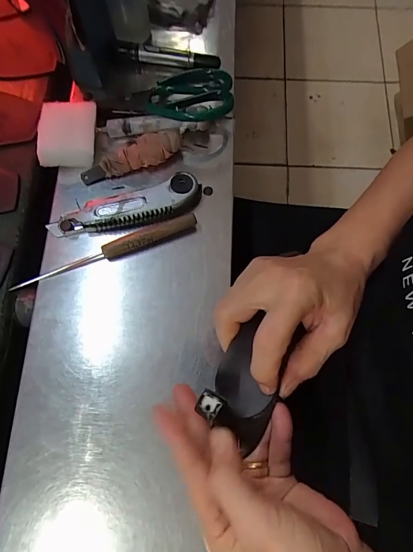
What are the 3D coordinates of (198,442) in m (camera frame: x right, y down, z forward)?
(-0.005, 0.113, 0.247)

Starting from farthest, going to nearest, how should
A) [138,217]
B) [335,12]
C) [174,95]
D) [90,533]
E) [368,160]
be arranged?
1. [335,12]
2. [368,160]
3. [174,95]
4. [138,217]
5. [90,533]

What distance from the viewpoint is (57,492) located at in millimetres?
315

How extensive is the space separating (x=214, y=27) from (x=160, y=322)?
0.420 meters

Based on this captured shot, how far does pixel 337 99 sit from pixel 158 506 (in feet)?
4.956

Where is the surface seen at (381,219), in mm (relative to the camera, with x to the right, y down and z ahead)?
(146, -47, 302)

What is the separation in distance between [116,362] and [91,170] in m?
0.213

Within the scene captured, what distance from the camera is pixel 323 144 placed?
4.484ft

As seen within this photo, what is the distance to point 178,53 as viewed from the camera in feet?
1.477

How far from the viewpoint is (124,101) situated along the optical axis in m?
0.428

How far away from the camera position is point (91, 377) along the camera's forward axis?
34.5cm

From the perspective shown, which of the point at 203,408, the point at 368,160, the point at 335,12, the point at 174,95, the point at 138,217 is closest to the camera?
the point at 203,408

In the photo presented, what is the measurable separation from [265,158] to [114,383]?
3.911ft

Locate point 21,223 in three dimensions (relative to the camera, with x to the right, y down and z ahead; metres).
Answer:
(-0.211, -0.060, 0.414)

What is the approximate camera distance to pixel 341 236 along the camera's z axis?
0.307 m

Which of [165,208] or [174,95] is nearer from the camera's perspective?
[165,208]

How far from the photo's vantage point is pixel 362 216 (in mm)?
313

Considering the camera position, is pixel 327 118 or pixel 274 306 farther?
pixel 327 118

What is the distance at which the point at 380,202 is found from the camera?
0.315 m

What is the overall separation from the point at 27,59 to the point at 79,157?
21.6cm

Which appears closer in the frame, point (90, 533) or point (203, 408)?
point (203, 408)

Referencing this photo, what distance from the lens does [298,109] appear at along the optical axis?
141.2 centimetres

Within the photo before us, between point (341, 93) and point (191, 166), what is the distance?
127.0 cm
